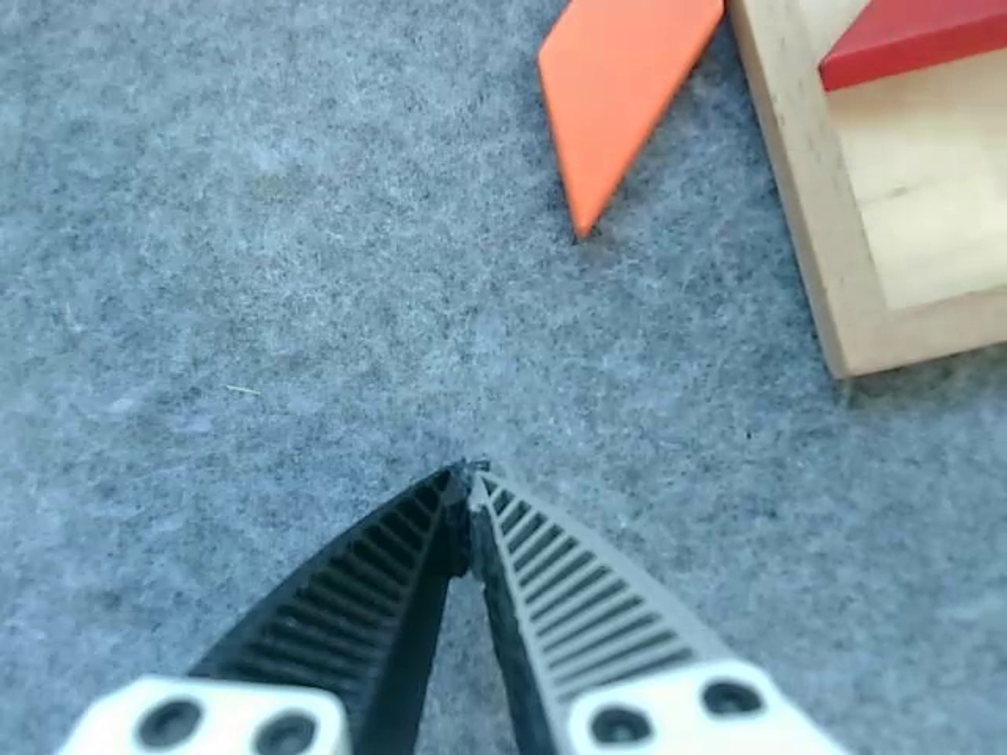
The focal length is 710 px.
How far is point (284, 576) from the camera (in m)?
0.135
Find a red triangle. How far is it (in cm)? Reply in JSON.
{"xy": [900, 35], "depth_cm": 12.2}
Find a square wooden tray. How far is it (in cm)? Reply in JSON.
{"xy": [889, 165], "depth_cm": 12.6}
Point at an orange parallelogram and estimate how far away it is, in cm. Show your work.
Pixel: (617, 58)
Edge pixels: (541, 49), (657, 122)
Size in the image = sqrt((657 - 541)**2 + (122 - 49)**2) = 137 px
Real size ~ 2.5 cm
Depth = focal length * real size / size in the image = 710 * 2.5 / 137 = 13.0 cm
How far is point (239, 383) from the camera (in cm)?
14.0
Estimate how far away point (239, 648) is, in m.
0.084
